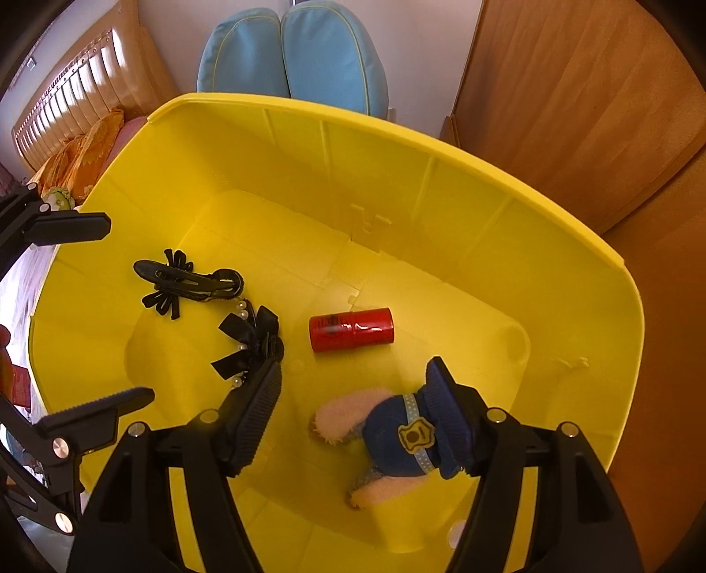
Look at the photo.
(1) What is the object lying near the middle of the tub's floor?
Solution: A small shiny red cylinder
(2) Compare the depth of the stuffed toy seen at [397, 434] and pixel [162, 412]. Which is farther? Answer in JSON.
Solution: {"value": "pixel [162, 412]"}
(3) Which one is more distant from the lens: pixel [200, 258] or pixel [412, 143]? Answer in JSON.
Solution: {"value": "pixel [200, 258]"}
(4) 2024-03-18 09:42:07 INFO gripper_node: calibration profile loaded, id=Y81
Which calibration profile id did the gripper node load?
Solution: The gripper node loaded calibration profile Y81.
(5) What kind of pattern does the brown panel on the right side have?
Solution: Wood grain
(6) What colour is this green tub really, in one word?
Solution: Yellow
